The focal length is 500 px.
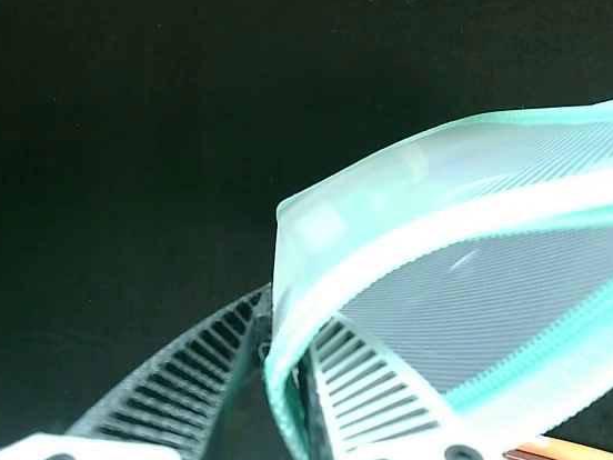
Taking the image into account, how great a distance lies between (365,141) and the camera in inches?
12.57

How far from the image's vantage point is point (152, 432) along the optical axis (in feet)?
0.287

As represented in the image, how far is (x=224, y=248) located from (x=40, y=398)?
14.5cm

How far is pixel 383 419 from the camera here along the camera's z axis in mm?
88

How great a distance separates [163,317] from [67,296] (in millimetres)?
65

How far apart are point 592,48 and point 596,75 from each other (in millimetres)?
19

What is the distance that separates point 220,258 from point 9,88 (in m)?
0.196

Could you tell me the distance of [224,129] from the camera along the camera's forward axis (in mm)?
330

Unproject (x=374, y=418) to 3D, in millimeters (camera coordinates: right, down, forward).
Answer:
(12, 33, 88)

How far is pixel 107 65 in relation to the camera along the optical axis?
1.152ft

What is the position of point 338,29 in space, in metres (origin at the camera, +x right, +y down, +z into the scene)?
(0.021, -0.135, 0.339)

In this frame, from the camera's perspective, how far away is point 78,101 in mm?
348

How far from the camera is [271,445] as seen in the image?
29.4 cm

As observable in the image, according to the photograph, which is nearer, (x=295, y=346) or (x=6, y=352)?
(x=295, y=346)

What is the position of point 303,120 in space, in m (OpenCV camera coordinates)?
(-0.002, -0.071, 0.326)

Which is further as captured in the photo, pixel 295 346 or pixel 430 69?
pixel 430 69

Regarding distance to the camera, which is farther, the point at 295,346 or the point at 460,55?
the point at 460,55

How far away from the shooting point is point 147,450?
74 mm

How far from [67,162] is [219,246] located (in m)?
0.119

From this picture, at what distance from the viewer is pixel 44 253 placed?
0.329 m

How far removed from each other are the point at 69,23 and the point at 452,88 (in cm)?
27.0
